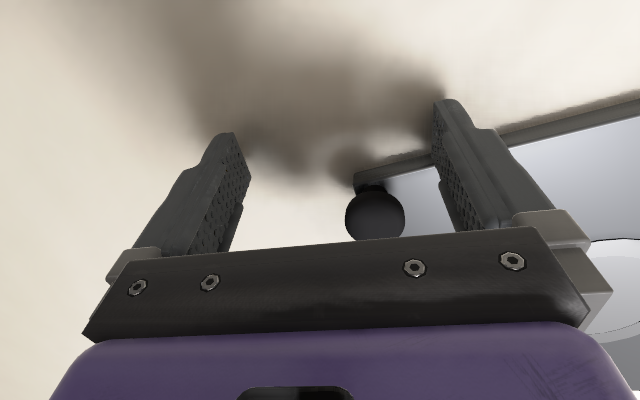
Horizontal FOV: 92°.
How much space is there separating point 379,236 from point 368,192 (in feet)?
0.070

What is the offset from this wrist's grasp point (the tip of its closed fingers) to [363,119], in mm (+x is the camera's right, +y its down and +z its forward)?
(15, -13, 4)

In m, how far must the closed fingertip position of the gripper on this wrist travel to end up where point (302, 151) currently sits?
0.025

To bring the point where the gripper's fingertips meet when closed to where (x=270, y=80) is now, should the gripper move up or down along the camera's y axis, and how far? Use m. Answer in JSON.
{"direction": "up", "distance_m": 0.031}

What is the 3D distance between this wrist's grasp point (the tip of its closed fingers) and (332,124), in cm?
1.4

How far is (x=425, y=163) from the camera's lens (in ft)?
0.496

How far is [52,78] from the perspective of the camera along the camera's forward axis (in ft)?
0.555

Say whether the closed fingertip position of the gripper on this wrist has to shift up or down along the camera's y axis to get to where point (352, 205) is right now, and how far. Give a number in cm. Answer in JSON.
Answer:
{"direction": "down", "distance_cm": 3.0}

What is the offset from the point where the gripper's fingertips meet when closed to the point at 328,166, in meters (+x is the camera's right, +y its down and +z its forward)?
(-0.002, 0.009, 0.022)

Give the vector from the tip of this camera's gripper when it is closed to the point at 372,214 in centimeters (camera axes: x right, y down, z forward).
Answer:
(1.7, 3.4, -1.3)

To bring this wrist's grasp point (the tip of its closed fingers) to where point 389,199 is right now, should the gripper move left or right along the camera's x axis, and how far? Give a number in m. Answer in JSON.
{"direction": "right", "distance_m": 0.024}

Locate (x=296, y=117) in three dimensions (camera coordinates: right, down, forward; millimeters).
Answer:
(-12, -43, 160)

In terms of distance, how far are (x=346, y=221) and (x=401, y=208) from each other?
1.01 inches

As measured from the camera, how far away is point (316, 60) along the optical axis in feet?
0.469

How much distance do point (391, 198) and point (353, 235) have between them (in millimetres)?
25

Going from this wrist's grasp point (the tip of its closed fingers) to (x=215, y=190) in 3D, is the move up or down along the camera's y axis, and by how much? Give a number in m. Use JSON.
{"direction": "down", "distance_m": 0.024}

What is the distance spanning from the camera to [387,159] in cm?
16.5

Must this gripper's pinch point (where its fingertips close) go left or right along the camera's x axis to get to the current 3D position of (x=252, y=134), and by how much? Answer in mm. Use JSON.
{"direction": "left", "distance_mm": 43}

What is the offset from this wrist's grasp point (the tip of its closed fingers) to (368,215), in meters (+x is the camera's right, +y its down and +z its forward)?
(0.015, 0.035, -0.012)

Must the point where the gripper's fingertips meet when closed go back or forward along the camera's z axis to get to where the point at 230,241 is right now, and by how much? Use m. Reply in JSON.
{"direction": "back", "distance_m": 0.024}
